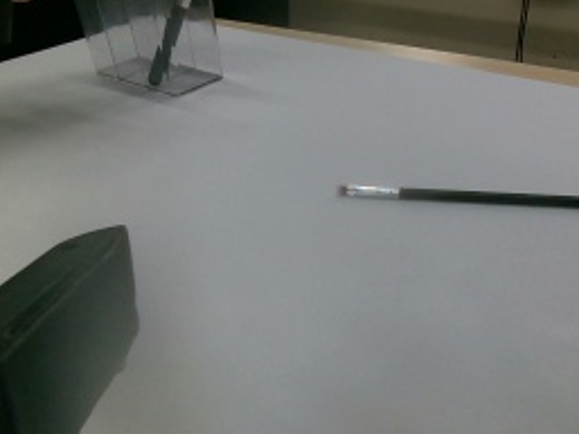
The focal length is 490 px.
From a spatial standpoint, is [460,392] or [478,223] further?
[478,223]

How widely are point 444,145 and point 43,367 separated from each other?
0.303 m

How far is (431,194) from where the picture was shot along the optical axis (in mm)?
273

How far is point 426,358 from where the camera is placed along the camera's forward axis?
18.8 cm

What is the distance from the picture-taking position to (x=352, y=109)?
384 mm

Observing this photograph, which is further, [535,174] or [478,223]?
[535,174]

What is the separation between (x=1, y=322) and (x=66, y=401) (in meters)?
0.015

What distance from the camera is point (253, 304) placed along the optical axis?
0.727 feet

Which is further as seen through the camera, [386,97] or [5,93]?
[5,93]

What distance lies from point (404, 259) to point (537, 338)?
2.73 inches

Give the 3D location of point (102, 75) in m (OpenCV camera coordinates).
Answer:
(-0.180, -0.138, 0.486)

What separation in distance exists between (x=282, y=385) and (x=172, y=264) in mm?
94

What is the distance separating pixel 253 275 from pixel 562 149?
220 millimetres

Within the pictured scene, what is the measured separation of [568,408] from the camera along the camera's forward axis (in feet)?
0.540

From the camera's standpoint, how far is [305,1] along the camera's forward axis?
1701mm

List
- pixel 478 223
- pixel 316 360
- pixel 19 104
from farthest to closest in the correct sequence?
pixel 19 104 → pixel 478 223 → pixel 316 360

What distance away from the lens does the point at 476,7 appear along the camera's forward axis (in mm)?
1390

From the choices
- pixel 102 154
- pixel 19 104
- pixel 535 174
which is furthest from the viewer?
pixel 19 104

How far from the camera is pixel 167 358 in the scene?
0.202 metres

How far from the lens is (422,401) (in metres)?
0.174

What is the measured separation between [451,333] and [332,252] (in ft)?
0.238

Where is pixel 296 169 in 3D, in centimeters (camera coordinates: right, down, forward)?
(0.5, -3.0, 31.3)

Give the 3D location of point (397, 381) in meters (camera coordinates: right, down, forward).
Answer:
(0.041, 0.062, 0.182)
